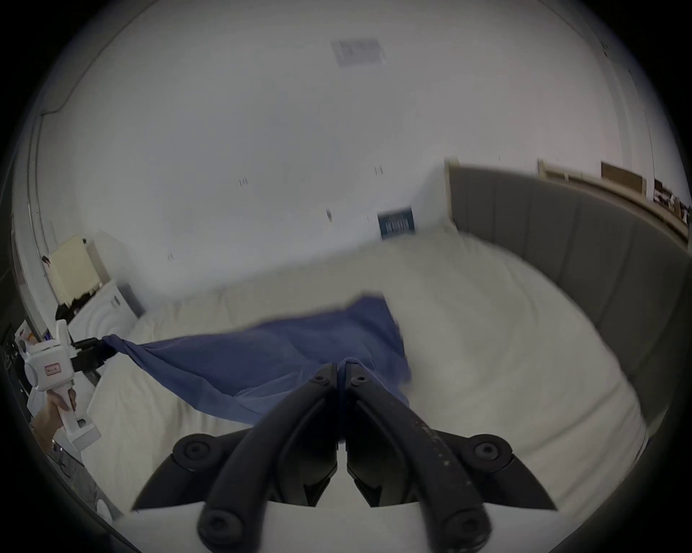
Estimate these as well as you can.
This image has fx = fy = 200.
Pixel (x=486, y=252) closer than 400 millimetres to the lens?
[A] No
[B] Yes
A
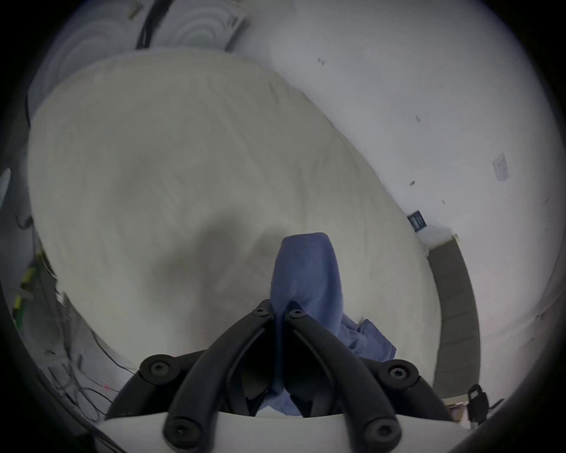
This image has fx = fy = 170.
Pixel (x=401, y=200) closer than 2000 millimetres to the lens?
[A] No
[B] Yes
B
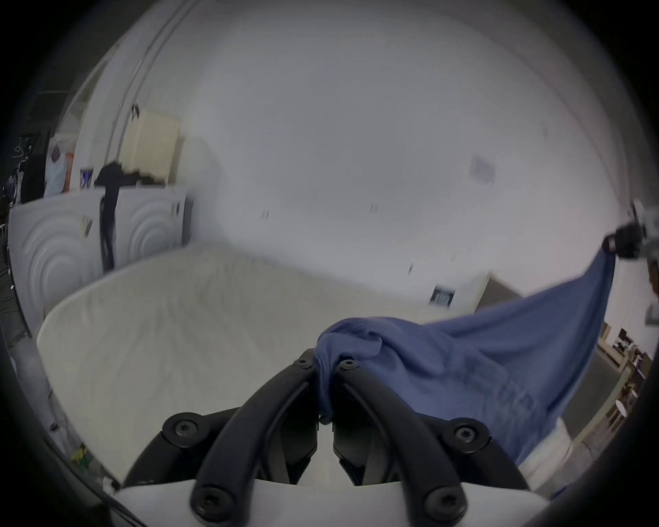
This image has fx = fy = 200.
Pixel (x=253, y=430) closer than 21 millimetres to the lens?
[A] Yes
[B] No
B
